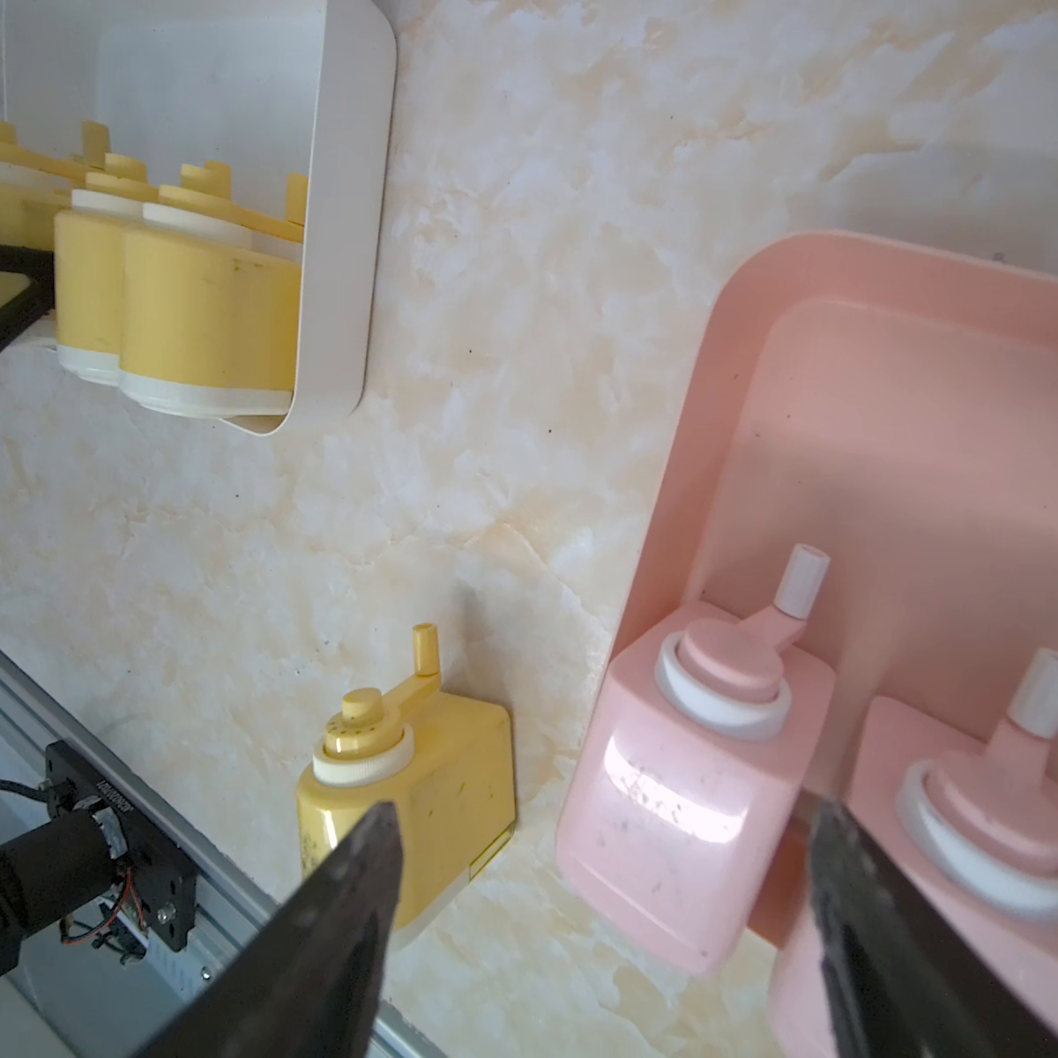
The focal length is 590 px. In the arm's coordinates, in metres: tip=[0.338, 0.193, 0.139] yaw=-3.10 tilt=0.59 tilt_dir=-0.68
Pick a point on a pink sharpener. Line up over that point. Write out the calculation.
Pink sharpener: pixel (685, 798)
Going straight down, the gripper lands at: (704, 717)
Offset right in the image ≈ -0.003 m
Offset up in the image ≈ -0.018 m
Image right, in the arm's axes = (cos(yaw), sin(yaw)) = (cos(-3.10), sin(-3.10)) = (-0.999, -0.042)
Image up, in the arm's axes = (-sin(yaw), cos(yaw)) = (0.042, -0.999)
Move = offset right × image right + offset up × image up = -0.003 × (-0.999, -0.042) + (-0.018) × (0.042, -0.999) = (0.002, 0.018) m
Target = tip + move = (0.338, 0.193) + (0.002, 0.018) = (0.340, 0.211) m
Distance to move = √(0.002² + 0.018²) = 0.018 m
Lined up already (within 0.02 m)? 0.018 < 0.02, so yes
